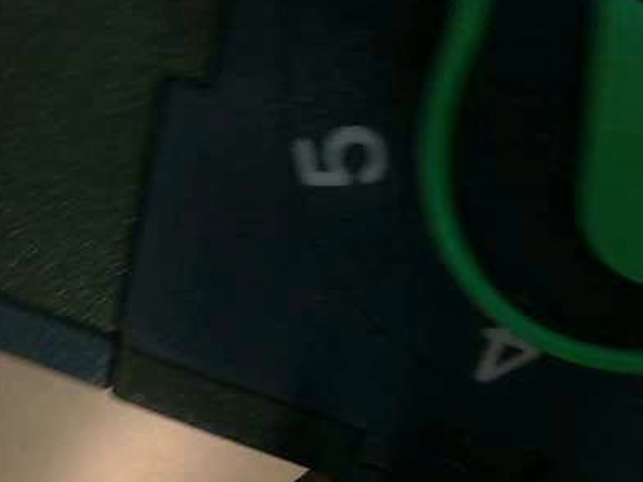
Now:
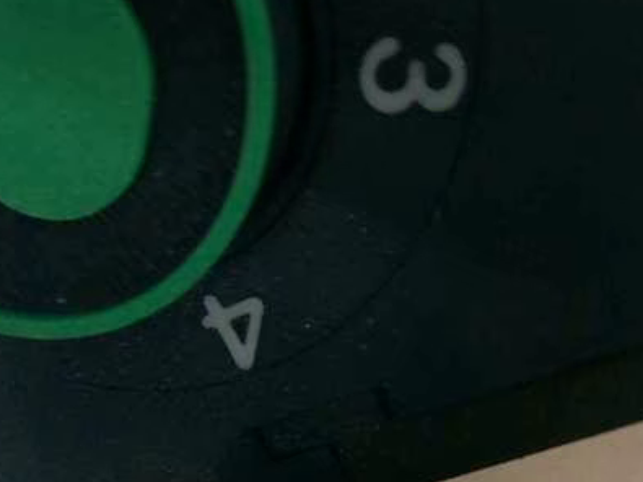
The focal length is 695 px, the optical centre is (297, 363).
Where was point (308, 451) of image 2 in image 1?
moved
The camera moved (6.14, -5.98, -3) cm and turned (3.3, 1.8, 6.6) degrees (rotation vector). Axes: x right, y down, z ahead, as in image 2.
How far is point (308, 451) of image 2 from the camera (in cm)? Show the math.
Match in image 1: it moved, so can't triangulate
Estimated depth ≈ 9.5 cm
